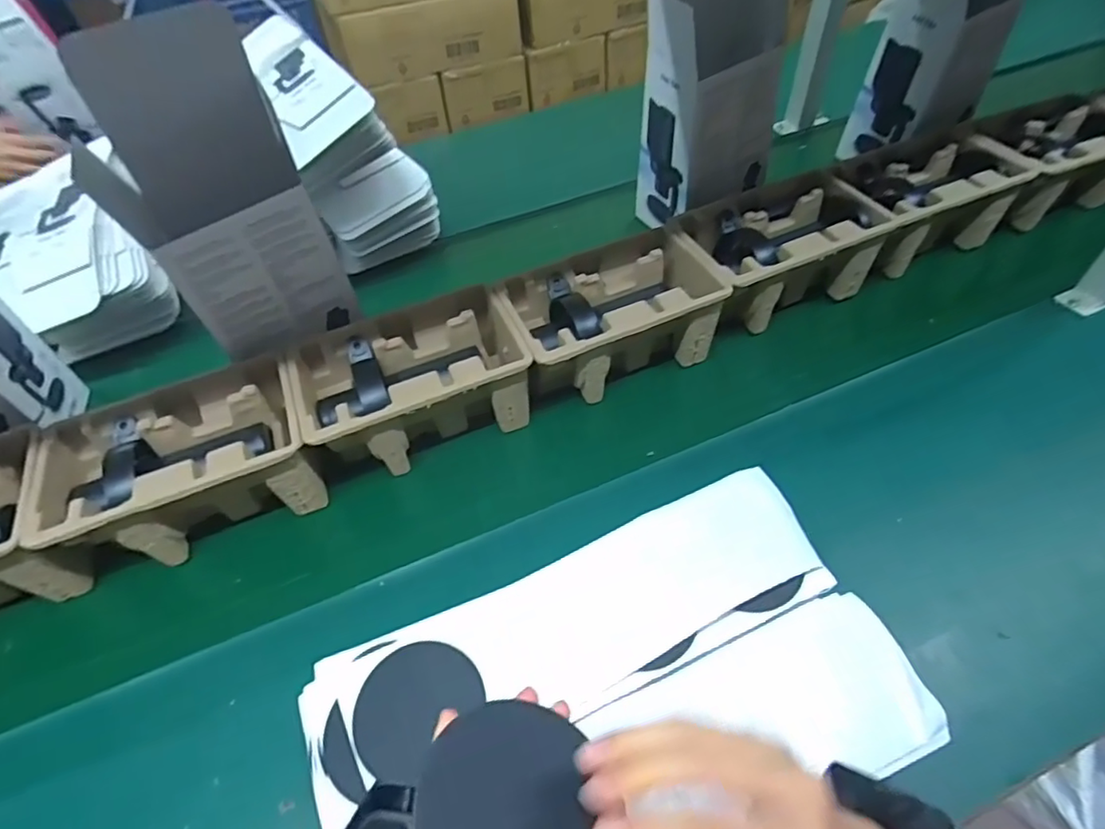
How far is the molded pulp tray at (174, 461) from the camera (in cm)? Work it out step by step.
Opposite edges: (21, 529), (301, 434)
True size ≈ 29.3 cm
Size in pixels = √((301 − 21)² + (529 − 434)²) = 296 px
Focal length ≈ 580 px
Distance = focal length × true size ÷ size in pixels = 580 × 29.3 ÷ 296 = 57.4 cm
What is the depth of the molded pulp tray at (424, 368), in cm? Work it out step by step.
Opposite edges: (299, 426), (528, 350)
True size ≈ 26.0 cm
Size in pixels = √((528 − 299)² + (426 − 350)²) = 241 px
Distance = focal length × true size ÷ size in pixels = 580 × 26.0 ÷ 241 = 62.6 cm
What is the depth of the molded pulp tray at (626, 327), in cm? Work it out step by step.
Opposite edges: (531, 355), (730, 284)
True size ≈ 24.2 cm
Size in pixels = √((730 − 531)² + (355 − 284)²) = 211 px
Distance = focal length × true size ÷ size in pixels = 580 × 24.2 ÷ 211 = 66.5 cm
